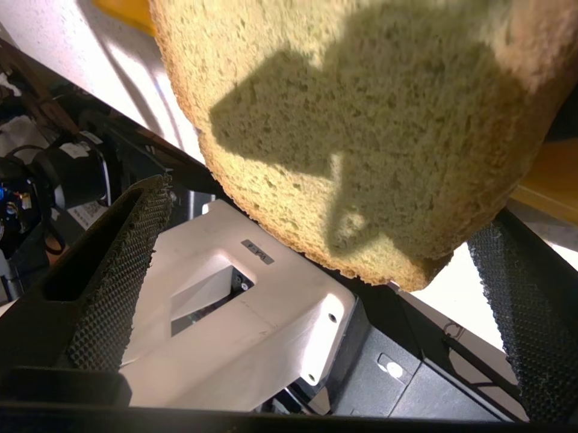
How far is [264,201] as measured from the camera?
13.1 cm

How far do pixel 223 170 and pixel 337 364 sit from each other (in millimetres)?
289

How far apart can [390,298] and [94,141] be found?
476 millimetres

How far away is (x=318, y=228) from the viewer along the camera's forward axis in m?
0.119

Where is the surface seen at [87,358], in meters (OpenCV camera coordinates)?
(-0.039, 0.028, 0.074)

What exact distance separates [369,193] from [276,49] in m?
0.040

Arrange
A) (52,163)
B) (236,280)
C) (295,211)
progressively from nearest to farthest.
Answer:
(295,211)
(236,280)
(52,163)

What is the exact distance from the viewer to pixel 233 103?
0.353ft

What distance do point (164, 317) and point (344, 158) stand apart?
0.261m

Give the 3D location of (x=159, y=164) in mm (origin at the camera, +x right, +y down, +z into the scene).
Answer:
(-167, -67, 498)

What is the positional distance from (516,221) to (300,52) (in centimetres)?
7.1

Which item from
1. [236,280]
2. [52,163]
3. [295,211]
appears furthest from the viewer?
[52,163]

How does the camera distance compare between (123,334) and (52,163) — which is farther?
(52,163)

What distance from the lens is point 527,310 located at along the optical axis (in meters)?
0.088

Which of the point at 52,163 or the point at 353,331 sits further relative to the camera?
the point at 52,163

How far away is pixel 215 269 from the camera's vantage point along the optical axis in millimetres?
380

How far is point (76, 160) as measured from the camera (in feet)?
1.798

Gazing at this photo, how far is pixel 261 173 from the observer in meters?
0.121

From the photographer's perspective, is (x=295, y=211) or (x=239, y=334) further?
(x=239, y=334)

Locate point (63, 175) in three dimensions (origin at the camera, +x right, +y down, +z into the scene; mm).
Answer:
(-314, -57, 530)

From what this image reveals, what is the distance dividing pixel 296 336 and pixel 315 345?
46 millimetres

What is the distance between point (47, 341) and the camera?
6.7cm

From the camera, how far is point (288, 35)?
0.274 ft
